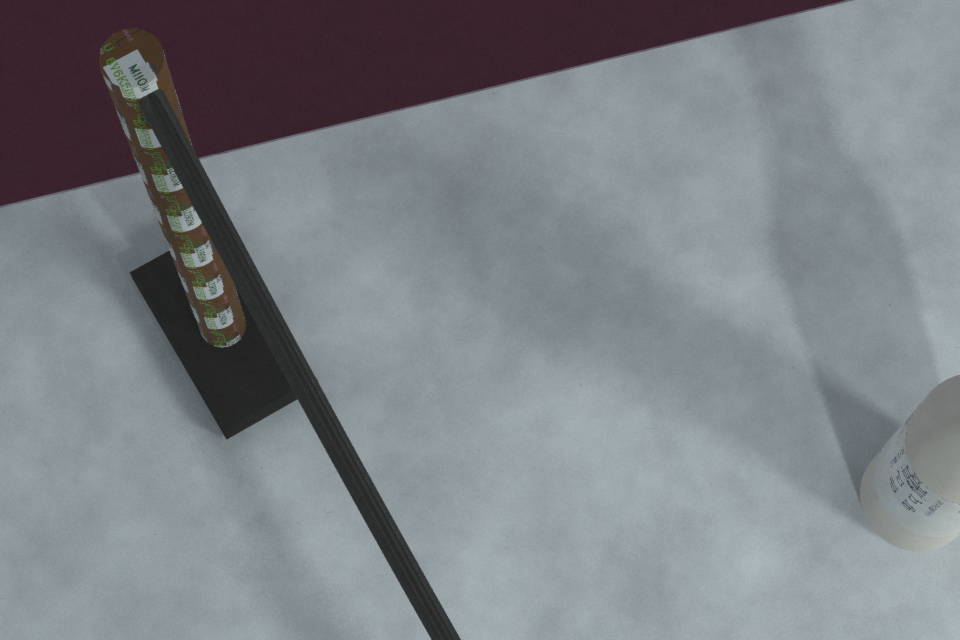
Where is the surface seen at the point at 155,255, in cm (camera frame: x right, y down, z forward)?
(-18.0, -3.6, 114.2)

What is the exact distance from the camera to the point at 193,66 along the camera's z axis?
1.638 meters

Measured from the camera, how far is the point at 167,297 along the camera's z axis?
1.119 m

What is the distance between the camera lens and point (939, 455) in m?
0.962

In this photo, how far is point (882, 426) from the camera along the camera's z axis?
1.120 m

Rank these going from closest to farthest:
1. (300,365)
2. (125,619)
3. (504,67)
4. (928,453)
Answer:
(300,365)
(928,453)
(125,619)
(504,67)

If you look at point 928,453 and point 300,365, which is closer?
point 300,365

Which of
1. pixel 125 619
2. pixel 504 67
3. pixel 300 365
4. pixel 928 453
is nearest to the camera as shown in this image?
pixel 300 365

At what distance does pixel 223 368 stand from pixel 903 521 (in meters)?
0.368

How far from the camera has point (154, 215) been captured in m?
1.149

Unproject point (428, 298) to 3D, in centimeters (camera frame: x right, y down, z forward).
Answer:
(-2.8, -1.2, 113.7)

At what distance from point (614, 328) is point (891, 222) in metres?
0.169

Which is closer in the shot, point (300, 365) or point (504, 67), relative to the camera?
point (300, 365)

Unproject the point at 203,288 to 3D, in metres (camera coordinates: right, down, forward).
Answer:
(-0.136, -0.016, 1.014)

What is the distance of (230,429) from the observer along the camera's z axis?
3.604 feet

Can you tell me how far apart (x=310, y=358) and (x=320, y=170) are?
0.362 feet

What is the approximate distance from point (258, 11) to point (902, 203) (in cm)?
61.0

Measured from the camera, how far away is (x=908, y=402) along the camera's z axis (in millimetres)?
1124

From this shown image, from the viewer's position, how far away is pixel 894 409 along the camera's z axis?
1.123m

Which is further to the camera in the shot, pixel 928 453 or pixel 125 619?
pixel 125 619

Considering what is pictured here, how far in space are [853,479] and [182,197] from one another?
418mm

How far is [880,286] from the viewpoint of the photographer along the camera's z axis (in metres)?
1.144

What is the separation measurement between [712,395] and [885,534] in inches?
4.67
